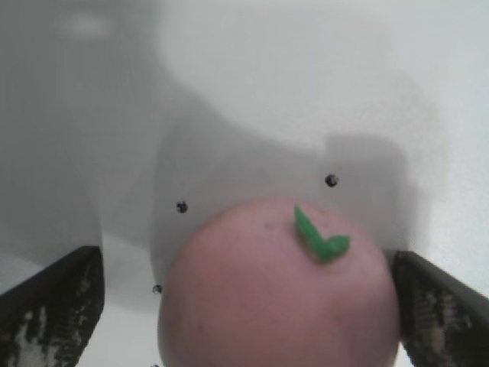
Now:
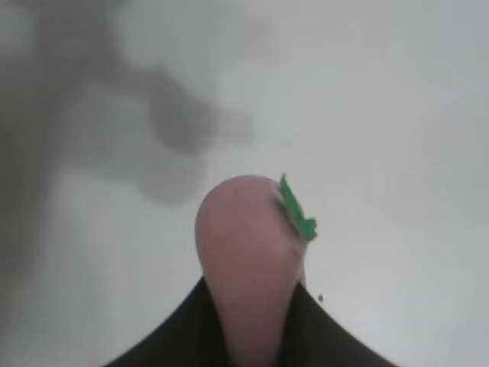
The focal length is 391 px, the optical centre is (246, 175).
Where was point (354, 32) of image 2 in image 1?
out of view
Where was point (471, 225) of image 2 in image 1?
out of view
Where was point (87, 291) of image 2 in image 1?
out of view
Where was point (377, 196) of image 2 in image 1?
out of view
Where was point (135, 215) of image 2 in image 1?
out of view
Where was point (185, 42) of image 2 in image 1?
out of view
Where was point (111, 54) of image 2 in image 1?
out of view
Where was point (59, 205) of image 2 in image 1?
out of view
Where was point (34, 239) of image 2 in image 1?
out of view
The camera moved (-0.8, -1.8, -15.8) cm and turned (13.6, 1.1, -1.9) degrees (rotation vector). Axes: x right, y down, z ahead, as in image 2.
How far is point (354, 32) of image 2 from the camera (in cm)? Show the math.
Match in image 1: out of view, so can't triangulate
Depth: about 28.9 cm
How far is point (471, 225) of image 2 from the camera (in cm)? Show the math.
Match in image 1: out of view, so can't triangulate
Depth: about 28.4 cm
